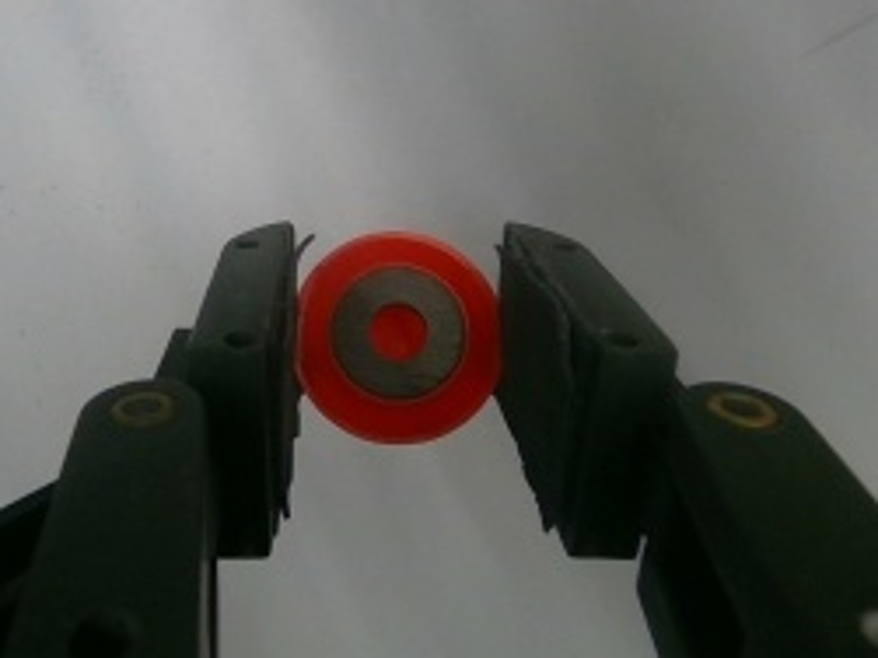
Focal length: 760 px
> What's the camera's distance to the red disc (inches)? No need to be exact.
3
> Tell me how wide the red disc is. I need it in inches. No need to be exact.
1
